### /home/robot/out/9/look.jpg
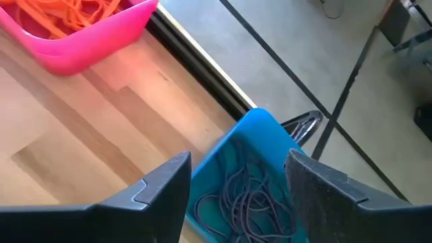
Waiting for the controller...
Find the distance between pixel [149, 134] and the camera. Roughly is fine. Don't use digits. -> nine inches
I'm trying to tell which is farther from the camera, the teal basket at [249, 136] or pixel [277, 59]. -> pixel [277, 59]
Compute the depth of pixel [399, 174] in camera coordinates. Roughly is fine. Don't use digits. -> seventy-nine inches
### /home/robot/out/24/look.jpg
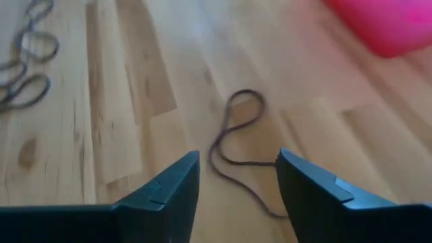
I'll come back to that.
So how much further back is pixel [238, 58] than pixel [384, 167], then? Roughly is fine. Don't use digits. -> three inches
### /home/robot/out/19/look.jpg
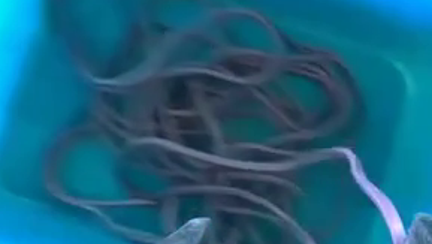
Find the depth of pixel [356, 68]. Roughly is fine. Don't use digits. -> nine inches
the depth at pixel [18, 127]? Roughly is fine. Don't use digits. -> eight inches
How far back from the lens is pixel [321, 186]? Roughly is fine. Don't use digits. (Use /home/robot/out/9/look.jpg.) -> three inches
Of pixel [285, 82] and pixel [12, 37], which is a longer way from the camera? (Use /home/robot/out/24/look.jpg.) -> pixel [12, 37]
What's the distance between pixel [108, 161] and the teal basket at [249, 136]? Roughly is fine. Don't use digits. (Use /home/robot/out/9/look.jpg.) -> six inches
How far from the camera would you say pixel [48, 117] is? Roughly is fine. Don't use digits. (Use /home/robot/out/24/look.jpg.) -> nine inches
